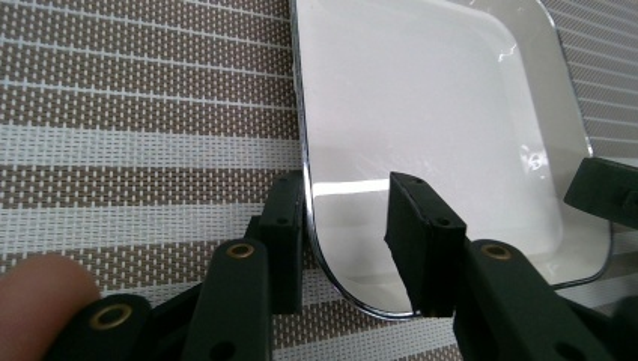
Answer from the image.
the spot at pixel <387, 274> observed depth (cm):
10.8
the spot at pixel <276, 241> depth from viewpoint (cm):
7.0
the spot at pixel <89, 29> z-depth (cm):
9.9
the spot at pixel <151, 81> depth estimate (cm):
10.3
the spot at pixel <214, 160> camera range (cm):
10.6
